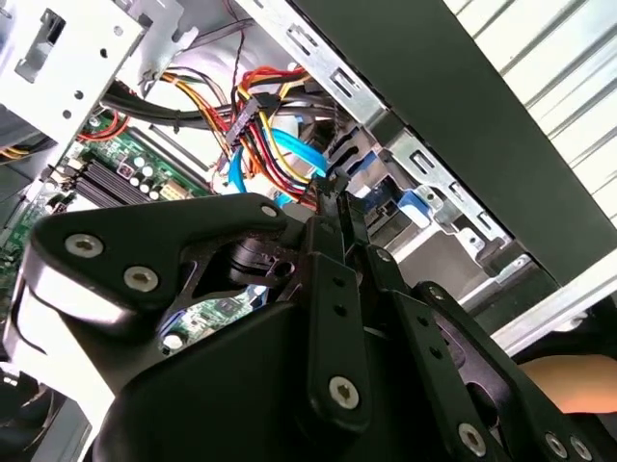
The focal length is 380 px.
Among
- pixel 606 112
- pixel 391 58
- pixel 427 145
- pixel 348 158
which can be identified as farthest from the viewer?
pixel 606 112

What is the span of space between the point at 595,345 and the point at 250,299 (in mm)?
757

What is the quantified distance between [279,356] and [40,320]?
4.4 cm

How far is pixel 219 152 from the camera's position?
32.2 cm

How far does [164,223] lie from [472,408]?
73mm

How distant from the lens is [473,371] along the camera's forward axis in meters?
0.101

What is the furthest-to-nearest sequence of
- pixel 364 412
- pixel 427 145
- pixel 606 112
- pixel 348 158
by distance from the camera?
pixel 606 112
pixel 348 158
pixel 427 145
pixel 364 412

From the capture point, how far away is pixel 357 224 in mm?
142

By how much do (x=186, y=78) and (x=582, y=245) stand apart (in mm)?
268

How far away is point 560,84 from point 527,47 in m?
0.046

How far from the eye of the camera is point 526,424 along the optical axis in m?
0.080

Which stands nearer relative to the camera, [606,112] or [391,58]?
[391,58]

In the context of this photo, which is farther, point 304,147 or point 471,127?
point 304,147

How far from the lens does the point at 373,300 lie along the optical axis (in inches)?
4.18

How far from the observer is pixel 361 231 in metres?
0.139

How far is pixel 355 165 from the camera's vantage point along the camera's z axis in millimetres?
228

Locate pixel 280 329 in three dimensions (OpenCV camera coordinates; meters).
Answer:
(-0.006, 0.021, 0.080)

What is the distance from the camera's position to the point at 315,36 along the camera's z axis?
0.137 m

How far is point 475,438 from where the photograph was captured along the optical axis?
6.6 cm

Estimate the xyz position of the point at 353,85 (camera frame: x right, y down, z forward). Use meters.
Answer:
(0.018, -0.056, 0.147)

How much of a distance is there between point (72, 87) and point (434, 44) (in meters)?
0.139

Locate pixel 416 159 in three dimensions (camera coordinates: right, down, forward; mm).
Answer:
(47, -30, 163)
